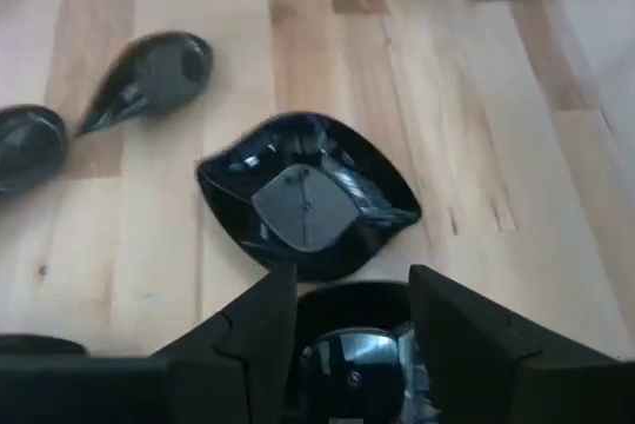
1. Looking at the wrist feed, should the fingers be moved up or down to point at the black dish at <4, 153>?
up
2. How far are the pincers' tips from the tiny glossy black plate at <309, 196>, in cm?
9 cm
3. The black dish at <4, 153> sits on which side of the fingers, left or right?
left
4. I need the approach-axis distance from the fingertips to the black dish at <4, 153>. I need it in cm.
10 cm
